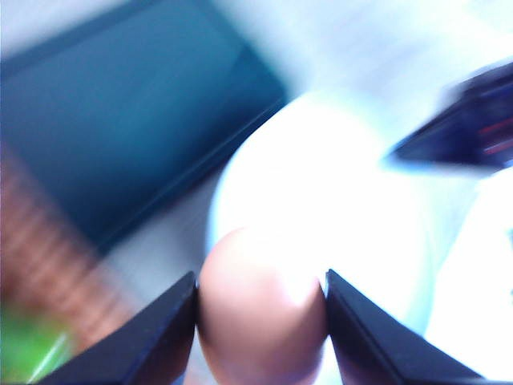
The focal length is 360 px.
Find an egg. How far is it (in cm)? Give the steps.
Pixel: (262, 325)
Endpoints: (199, 306), (325, 306)
Size in pixels = 325 - 199 = 126 px
Physical size: about 3.9 cm
Depth = focal length * physical size / size in pixels = 360 * 3.9 / 126 = 11.1 cm
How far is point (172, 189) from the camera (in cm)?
28.6
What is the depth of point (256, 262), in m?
0.11
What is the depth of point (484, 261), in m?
0.39
